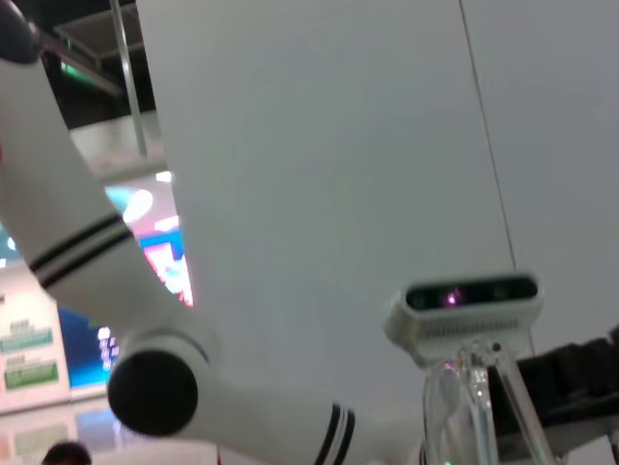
* **point (131, 76) vs point (385, 401) closest:** point (385, 401)
* **which nearer point (211, 52) or point (57, 16):** point (211, 52)
* **point (605, 229) to point (119, 148) straight line:** 354.3 cm
* **extra camera distance point (119, 148) compared to point (536, 152):** 319.4 cm
